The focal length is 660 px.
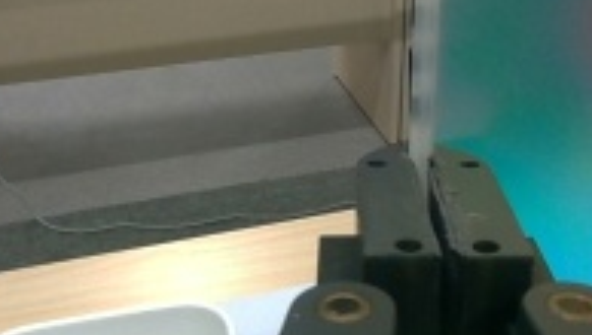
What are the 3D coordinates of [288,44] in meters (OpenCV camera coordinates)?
(-0.016, -0.329, 1.766)

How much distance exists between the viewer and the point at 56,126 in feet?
7.114

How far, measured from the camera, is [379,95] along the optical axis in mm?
1974

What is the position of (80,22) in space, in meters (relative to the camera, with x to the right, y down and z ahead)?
(-0.497, -0.340, 1.596)

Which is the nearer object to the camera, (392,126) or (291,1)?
(291,1)

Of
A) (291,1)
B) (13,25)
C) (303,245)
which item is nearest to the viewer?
(303,245)

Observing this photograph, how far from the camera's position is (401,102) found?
6.076ft

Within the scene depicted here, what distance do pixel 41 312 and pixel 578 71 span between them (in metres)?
0.421

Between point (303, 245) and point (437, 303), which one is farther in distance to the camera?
point (303, 245)

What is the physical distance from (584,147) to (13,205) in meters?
1.837

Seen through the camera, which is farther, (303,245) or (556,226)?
(303,245)

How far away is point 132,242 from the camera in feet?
5.305

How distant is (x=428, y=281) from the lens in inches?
3.03

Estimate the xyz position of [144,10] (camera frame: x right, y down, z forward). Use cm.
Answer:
(-35.7, -37.8, 162.5)

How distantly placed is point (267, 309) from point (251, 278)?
5.9 cm

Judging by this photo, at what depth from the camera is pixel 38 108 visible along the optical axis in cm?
228.6

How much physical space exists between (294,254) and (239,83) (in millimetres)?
1986

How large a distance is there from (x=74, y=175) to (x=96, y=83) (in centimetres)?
64.6

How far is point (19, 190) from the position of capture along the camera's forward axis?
1.849 meters

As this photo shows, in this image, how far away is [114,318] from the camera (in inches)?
10.89

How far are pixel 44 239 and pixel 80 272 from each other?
4.056ft

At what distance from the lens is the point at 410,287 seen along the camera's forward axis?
0.254 feet

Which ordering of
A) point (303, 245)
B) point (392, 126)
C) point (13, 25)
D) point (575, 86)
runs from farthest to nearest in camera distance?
point (392, 126)
point (13, 25)
point (303, 245)
point (575, 86)
